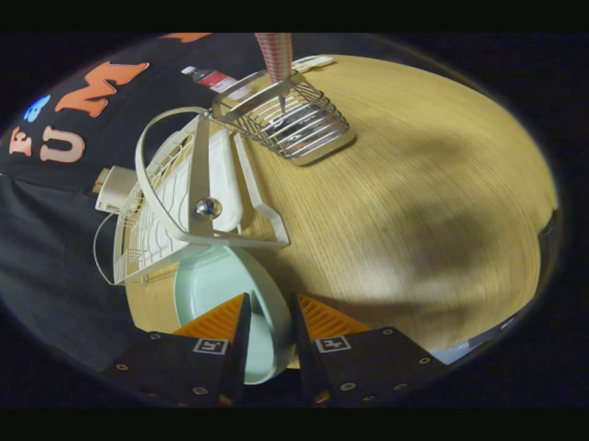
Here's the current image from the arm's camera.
Seen from the camera, the cream box near x=116, y=187 lies at a depth of 18.9 inches.
Seen from the camera, the point at x=269, y=203 lies at a depth of 7.8 inches.
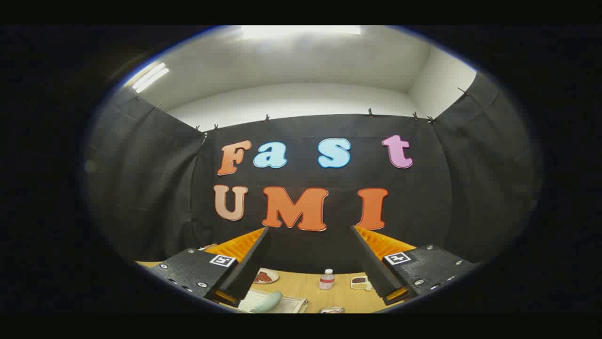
Seen from the camera, the small bottle near x=326, y=279 lies at a depth of 19.9 inches.
Seen from the camera, the round plate near x=265, y=276 lies at a depth of 25.1 inches.
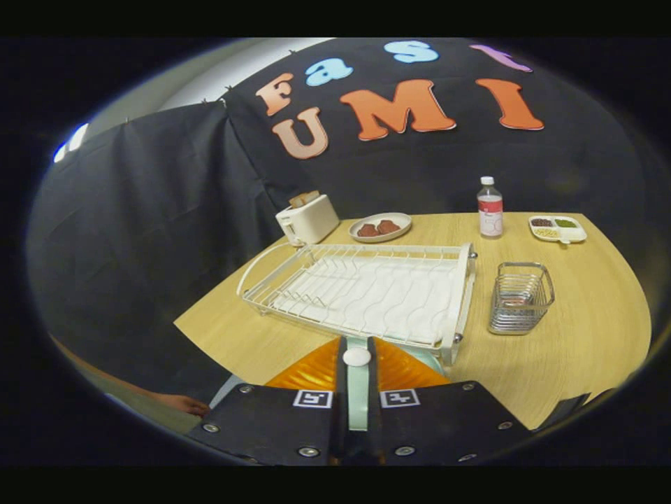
Seen from the camera, the point at x=518, y=251 lies at a depth of 15.5 inches.
Seen from the camera, the white toaster near x=308, y=218 lies at a depth of 29.3 inches.
